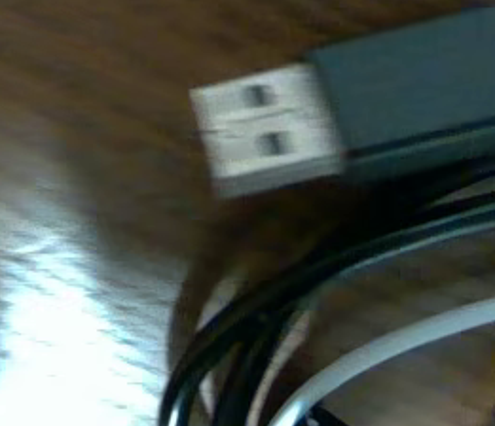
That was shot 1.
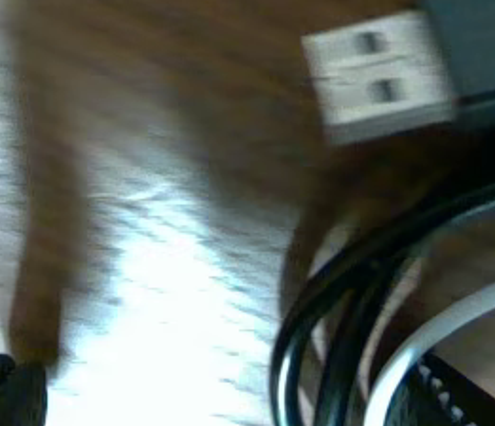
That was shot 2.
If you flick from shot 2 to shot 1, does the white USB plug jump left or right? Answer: Left
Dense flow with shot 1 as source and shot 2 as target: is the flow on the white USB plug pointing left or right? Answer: Right
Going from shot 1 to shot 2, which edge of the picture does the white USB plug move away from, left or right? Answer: Left
